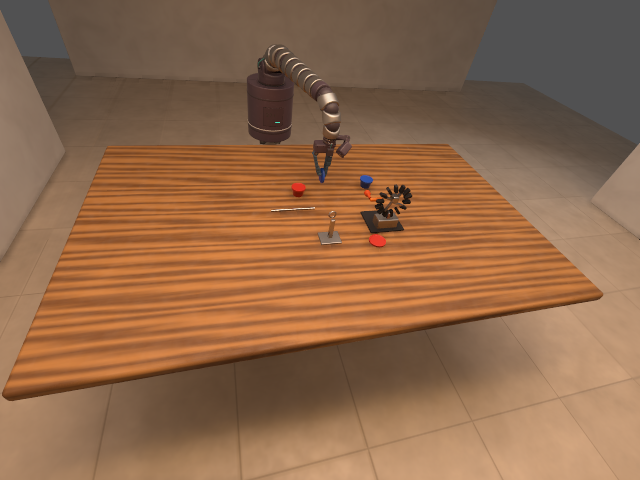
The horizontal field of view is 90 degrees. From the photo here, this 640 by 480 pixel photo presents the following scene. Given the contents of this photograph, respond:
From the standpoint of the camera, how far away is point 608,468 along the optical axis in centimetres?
163.7

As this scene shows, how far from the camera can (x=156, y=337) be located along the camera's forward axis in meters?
1.054

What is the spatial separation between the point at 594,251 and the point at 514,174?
1.257 metres

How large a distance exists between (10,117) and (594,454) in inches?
164.00

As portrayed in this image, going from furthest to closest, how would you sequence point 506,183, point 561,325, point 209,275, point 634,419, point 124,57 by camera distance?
point 124,57, point 506,183, point 561,325, point 634,419, point 209,275

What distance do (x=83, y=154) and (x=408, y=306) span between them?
10.818ft

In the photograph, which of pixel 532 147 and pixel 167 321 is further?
pixel 532 147

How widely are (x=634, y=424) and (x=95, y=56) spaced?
6.278 metres

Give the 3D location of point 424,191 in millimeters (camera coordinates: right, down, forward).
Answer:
(610, -283, 1886)

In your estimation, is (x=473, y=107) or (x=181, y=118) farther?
(x=473, y=107)

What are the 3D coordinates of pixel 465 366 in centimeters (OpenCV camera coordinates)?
(87.7, 76.3, 194.7)

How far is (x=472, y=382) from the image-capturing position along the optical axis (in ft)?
6.164

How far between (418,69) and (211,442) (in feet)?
19.008

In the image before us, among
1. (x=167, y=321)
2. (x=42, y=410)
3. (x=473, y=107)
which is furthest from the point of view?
(x=473, y=107)

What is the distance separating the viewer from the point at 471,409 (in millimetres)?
1766

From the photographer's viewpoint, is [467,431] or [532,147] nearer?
[467,431]

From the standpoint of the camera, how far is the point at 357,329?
1167 mm

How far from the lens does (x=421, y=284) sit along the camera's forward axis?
1.361 metres

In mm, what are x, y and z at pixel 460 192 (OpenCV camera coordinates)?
(838, -283, 1926)

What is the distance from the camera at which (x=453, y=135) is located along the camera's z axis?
440.3cm

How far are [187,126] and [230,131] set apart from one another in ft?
1.581

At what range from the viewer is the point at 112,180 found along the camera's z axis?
1.608 metres

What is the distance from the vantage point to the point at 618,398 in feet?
6.293
